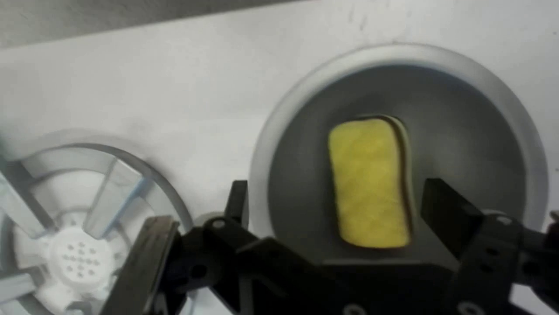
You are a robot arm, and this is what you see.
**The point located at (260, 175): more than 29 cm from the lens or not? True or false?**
False.

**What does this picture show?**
It shows a yellow, sponge-like block in a round grey container beside a stove burner, seen from above my black gripper.

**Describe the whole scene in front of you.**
A round grey pan or bowl with a lighter rim sits on a pale surface, with a yellow, sponge-like block inside it. To the left is part of a round stove burner with metal supports. My black gripper fingers reach in from the bottom of the view.

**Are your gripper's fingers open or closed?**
The fingers are open, with a wide gap between them.

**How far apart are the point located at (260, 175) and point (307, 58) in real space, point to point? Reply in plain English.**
The vector from the point located at (260, 175) to point (307, 58) has a length of 7 cm.

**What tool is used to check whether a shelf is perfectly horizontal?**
A spirit level

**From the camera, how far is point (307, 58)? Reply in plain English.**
Point (307, 58) is at a depth of 18 cm.

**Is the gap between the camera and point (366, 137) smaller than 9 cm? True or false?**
False.

